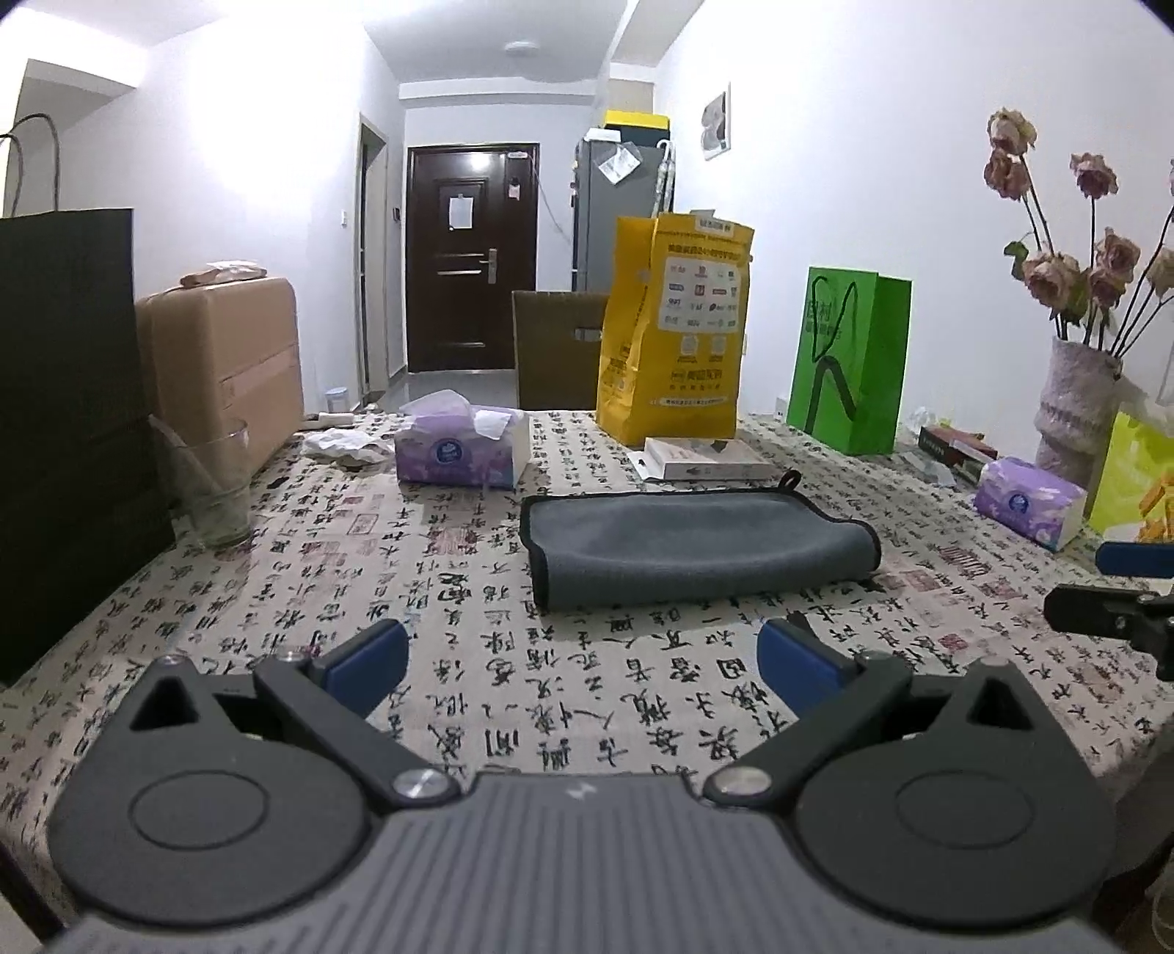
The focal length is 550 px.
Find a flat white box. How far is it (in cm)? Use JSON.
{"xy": [705, 459], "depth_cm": 62.1}
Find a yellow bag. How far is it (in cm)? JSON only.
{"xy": [672, 331], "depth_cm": 65.7}
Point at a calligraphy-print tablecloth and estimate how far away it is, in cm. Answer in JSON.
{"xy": [588, 698], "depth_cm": 30.3}
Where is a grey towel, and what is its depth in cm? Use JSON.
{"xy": [690, 544], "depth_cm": 44.6}
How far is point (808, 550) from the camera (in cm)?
41.4
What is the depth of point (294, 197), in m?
2.28
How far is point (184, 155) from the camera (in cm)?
169.0
